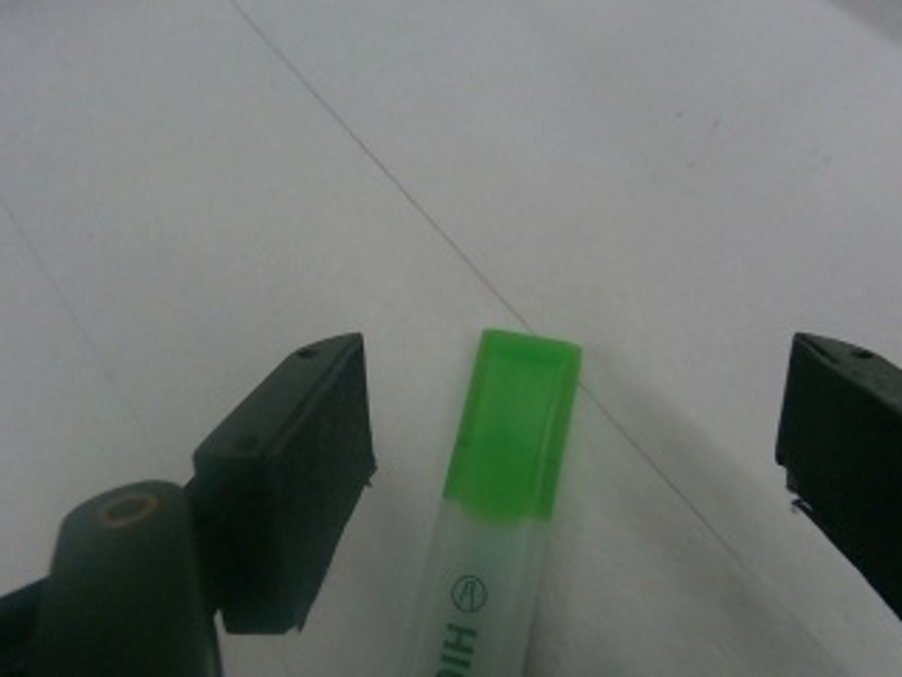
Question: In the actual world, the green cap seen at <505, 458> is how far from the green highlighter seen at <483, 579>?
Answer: About 2.5 cm

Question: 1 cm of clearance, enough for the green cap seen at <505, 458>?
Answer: No

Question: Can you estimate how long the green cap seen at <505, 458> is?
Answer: About 4.0 cm

